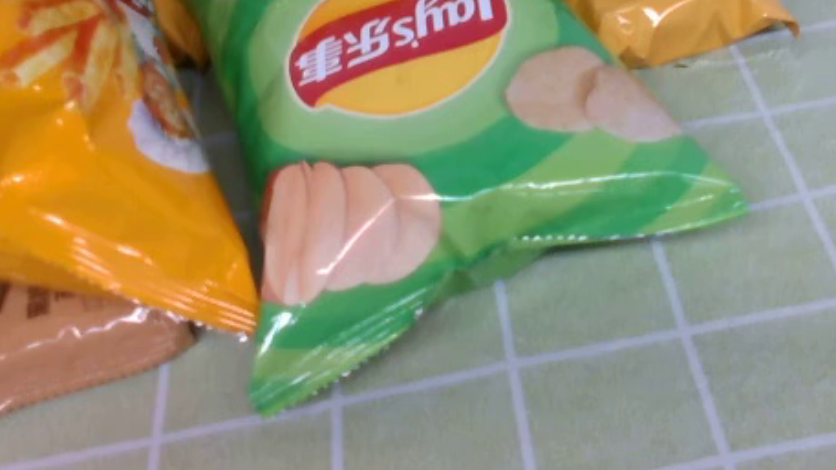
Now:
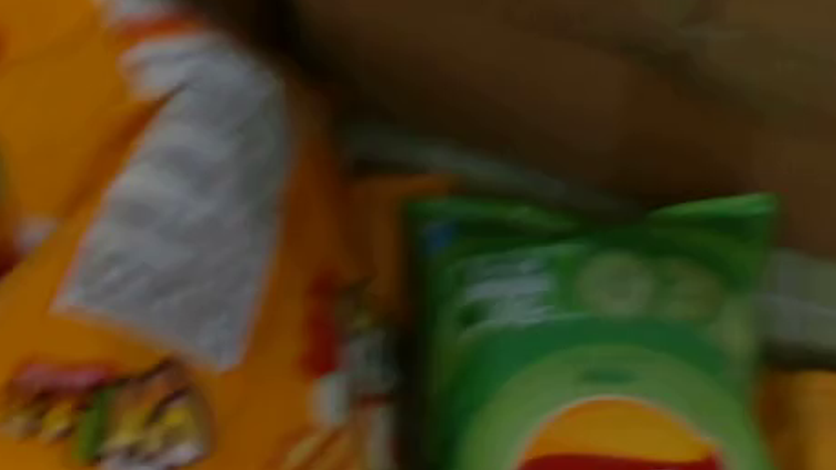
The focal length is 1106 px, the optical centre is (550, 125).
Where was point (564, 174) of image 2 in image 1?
out of view
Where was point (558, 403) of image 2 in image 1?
out of view
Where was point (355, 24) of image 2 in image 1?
out of view
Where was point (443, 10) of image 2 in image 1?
out of view
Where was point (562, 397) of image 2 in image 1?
out of view
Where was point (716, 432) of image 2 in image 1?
out of view
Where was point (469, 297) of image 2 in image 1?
out of view
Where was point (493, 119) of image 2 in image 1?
out of view
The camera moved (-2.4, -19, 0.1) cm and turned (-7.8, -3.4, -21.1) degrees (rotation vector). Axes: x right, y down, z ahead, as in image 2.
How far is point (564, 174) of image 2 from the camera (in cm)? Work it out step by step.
In image 1: out of view, so can't triangulate
Estimated depth: about 45.2 cm
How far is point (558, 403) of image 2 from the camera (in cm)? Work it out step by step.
In image 1: out of view, so can't triangulate
Estimated depth: about 33.6 cm
